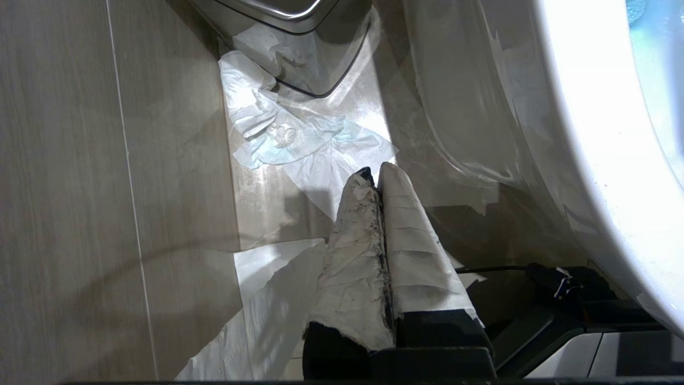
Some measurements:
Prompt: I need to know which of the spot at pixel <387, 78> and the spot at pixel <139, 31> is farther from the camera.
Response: the spot at pixel <387, 78>

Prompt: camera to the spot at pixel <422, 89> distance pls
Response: approx. 24.8 inches

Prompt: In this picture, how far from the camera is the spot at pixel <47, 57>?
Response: approx. 10.4 inches

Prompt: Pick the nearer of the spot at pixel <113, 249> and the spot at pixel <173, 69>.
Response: the spot at pixel <113, 249>

